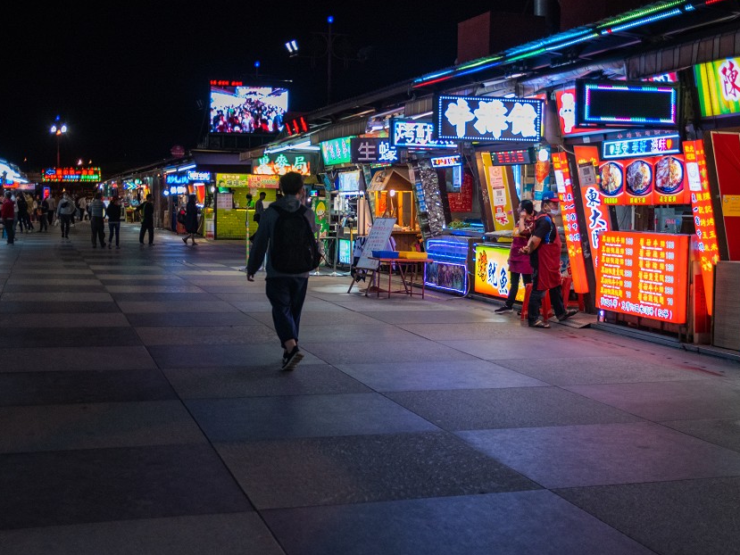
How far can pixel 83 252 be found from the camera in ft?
93.7

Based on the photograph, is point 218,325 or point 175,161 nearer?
point 218,325

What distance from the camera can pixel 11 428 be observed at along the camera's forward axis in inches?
257

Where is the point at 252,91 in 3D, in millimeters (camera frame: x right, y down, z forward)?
(-6810, -10768, 53384)

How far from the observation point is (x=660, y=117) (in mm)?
10877

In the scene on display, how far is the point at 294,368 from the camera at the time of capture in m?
9.15

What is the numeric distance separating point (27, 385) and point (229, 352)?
8.20 ft

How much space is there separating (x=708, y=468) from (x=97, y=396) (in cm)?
479

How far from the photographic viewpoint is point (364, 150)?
19941 millimetres

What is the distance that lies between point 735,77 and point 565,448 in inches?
231

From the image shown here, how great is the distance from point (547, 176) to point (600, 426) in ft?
26.5

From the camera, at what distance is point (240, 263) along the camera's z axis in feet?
81.7

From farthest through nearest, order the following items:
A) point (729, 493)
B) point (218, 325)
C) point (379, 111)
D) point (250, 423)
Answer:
1. point (379, 111)
2. point (218, 325)
3. point (250, 423)
4. point (729, 493)

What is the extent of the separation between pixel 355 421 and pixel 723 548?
3.13 meters

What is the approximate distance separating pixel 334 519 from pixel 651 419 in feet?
11.1

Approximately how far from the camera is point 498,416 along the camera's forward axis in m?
7.23

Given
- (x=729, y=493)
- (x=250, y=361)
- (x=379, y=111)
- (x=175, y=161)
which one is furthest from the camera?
(x=175, y=161)

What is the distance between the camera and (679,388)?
847cm

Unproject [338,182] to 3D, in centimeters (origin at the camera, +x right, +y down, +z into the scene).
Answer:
(-82, -250, 2421)

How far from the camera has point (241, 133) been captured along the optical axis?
52876 mm

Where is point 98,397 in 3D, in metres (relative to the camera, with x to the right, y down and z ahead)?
(-2.24, 0.99, 7.61)

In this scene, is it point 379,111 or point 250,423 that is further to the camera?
point 379,111

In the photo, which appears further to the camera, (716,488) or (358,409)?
(358,409)
